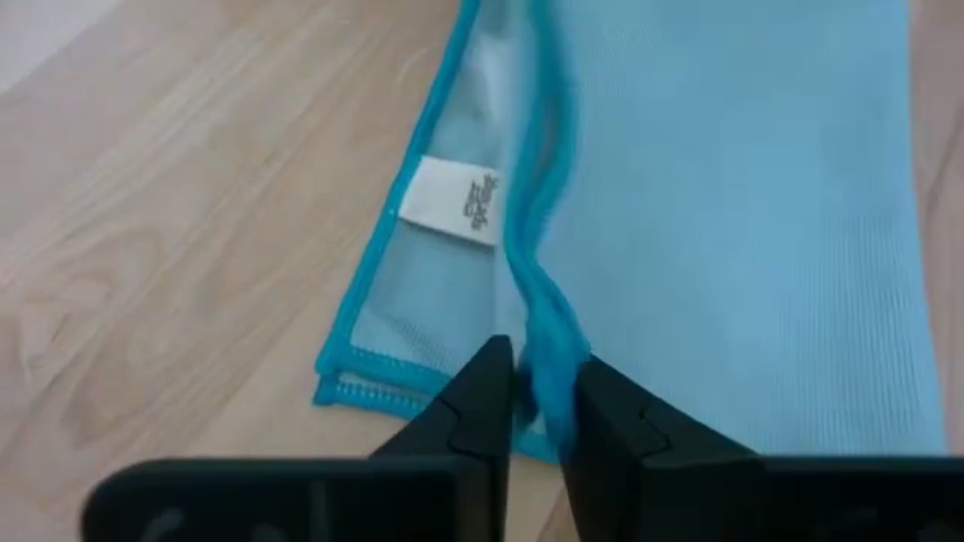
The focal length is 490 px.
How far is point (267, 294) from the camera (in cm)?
15.0
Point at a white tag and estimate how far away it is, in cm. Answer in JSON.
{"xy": [449, 202], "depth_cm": 16.1}
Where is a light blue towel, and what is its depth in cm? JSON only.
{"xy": [701, 148], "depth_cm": 17.0}
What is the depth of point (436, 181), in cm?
16.4
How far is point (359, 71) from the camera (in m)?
0.182
